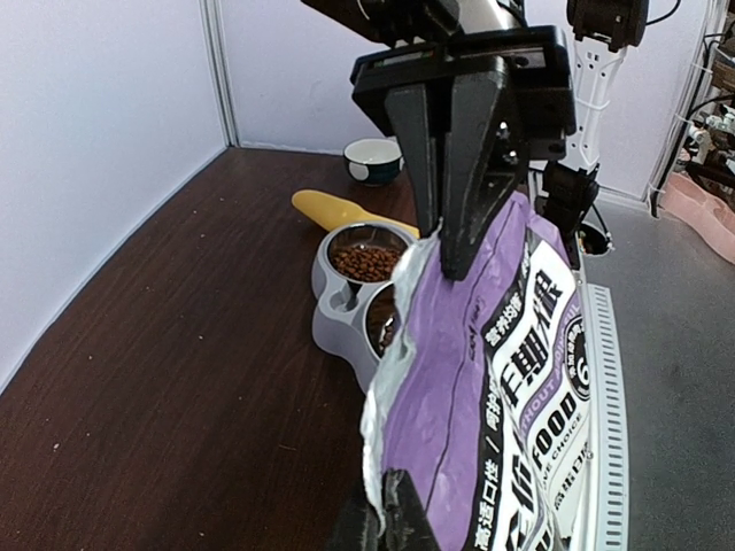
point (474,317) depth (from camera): 184 mm
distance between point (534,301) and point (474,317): 60 mm
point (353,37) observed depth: 670 mm
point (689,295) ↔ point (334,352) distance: 591 mm
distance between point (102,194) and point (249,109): 427 mm
